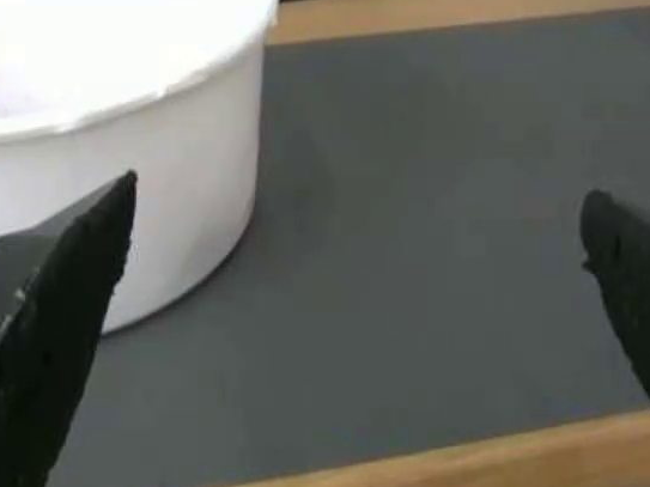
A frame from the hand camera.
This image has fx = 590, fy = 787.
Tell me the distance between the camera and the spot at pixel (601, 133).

Approximately 39.6 cm.

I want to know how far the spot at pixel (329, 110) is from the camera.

Approximately 43.2 cm.

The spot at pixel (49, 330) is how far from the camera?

Approximately 9.1 cm.

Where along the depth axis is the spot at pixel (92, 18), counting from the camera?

Approximately 38.7 cm.

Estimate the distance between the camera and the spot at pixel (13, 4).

Approximately 35.6 cm.

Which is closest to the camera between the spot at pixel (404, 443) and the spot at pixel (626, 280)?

The spot at pixel (626, 280).

